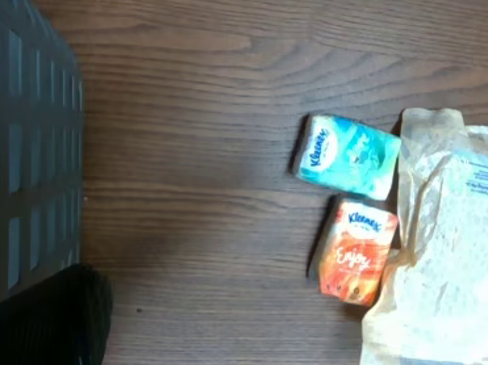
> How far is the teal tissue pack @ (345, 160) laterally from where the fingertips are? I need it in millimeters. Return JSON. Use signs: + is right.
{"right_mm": 29}
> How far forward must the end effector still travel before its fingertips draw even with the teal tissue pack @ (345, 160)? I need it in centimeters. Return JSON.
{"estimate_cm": 21.6}
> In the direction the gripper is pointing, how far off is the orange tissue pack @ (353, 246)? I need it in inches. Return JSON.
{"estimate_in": 7.5}
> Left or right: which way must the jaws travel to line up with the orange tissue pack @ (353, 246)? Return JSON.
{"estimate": "right"}
